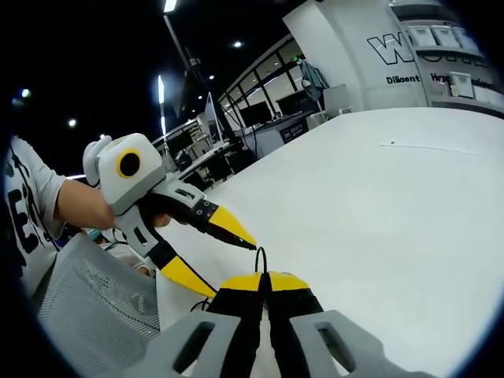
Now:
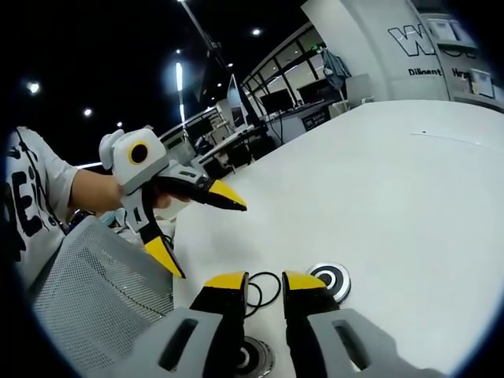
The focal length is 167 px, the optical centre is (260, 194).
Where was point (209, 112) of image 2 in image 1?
[189, 124]
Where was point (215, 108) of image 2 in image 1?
[196, 120]
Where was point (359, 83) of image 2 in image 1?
[337, 93]
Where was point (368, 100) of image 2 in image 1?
[345, 110]
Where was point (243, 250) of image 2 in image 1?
[219, 265]
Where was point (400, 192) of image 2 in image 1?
[362, 208]
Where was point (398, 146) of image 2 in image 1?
[367, 160]
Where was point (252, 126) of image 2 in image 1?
[227, 143]
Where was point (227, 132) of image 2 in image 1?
[207, 145]
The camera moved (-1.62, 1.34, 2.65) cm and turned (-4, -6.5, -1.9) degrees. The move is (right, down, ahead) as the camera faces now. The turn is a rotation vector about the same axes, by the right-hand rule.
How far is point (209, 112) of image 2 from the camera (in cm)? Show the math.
Same point in image 1: (189, 124)
Lens distortion: too large to triangulate
Depth by eye ≈ 453.6 cm
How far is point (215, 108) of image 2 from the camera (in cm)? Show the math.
Same point in image 1: (196, 120)
Lens distortion: too large to triangulate
Depth by eye ≈ 459.1 cm
